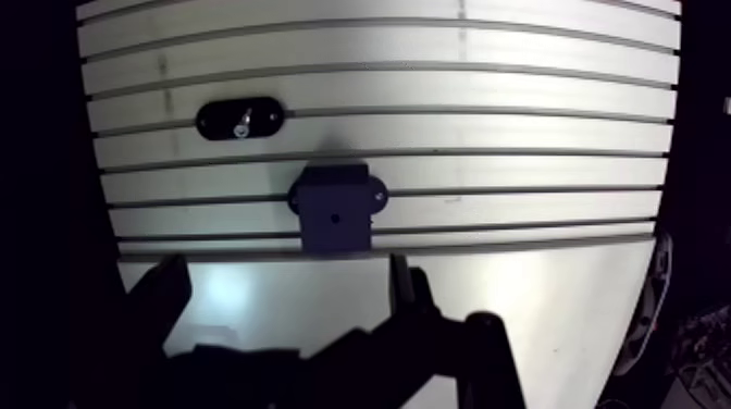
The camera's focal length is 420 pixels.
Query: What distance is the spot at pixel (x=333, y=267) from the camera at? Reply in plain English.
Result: In camera coordinates, the spot at pixel (x=333, y=267) has a depth of 52.5 cm.
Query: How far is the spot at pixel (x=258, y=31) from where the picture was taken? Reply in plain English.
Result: The spot at pixel (x=258, y=31) sits 42.2 cm from the camera.
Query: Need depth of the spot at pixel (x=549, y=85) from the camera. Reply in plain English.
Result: Along the camera's viewing axis, the spot at pixel (x=549, y=85) is 44.4 cm out.
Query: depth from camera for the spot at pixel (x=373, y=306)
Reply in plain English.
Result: The spot at pixel (x=373, y=306) has a depth from the camera of 55.2 cm.
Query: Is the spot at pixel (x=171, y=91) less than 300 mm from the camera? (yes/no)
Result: No.
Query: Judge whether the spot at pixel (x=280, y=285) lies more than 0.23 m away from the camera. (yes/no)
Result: Yes.
